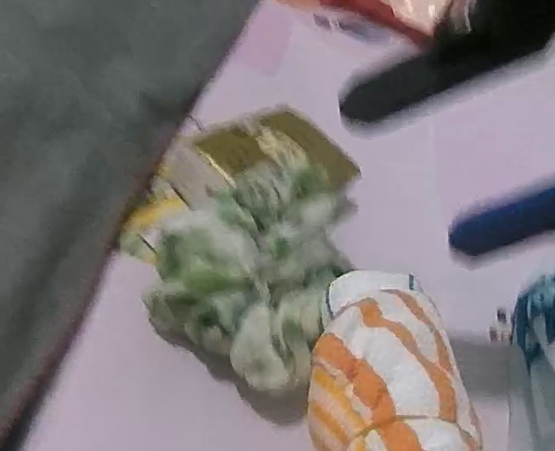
[request] Point to a crumpled green-and-white cloth, then give the depth in inches.
[reply] [241, 280], 8.5in
[request] Please compute the straight-line distance between point [227, 363] and point [353, 350]. Use inches. Just the number.
[reply] 3.5
[request] Locate a pink sheet with one point.
[reply] [155, 435]
[request] In terms of distance to the camera, which is greater: point [358, 300] or point [269, 140]?
[reply] point [269, 140]
